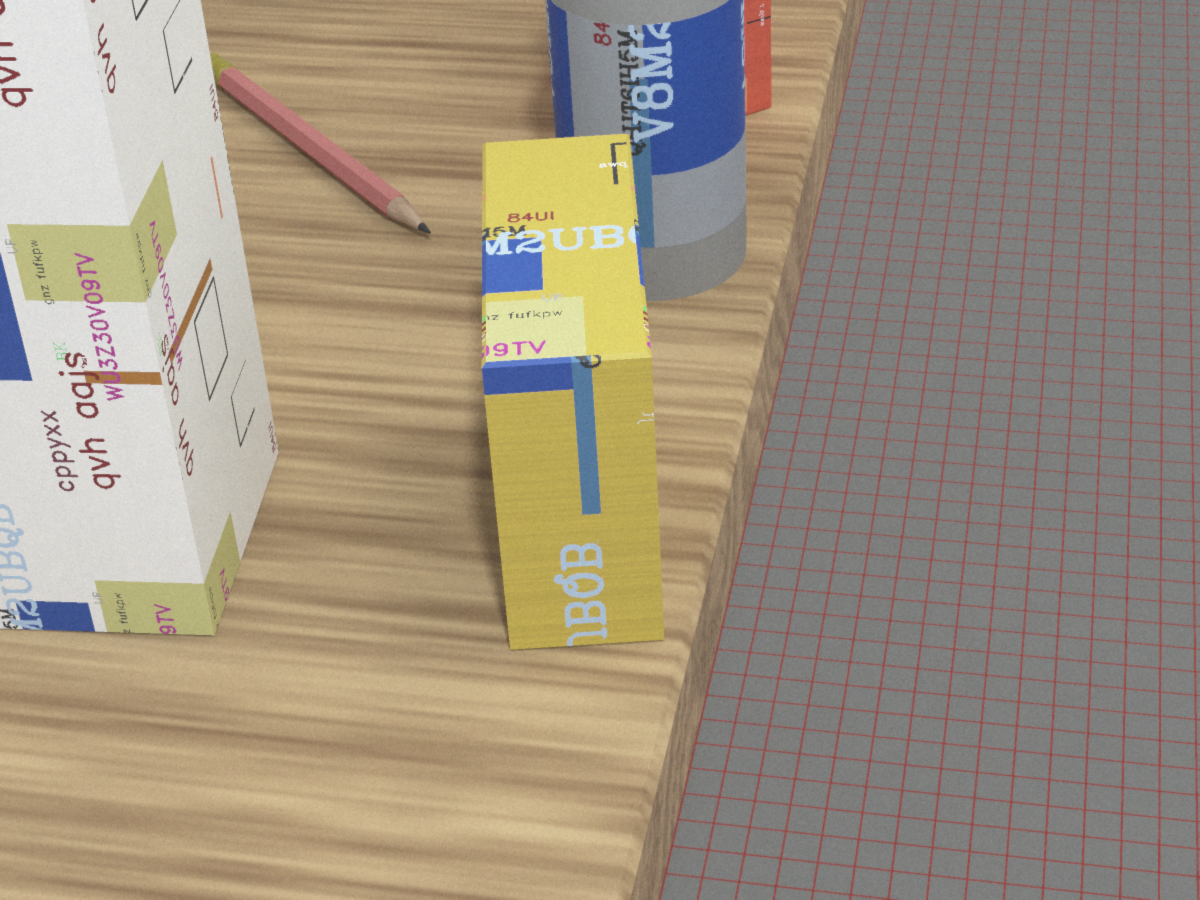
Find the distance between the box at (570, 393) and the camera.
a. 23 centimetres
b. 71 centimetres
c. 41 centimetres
c
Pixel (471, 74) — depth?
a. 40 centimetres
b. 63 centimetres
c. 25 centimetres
b
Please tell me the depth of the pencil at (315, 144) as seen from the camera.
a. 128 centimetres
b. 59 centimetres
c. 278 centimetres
b
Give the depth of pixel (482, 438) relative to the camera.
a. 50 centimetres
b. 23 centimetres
a
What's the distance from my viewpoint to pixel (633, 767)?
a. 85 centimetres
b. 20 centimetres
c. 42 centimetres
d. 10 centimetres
c
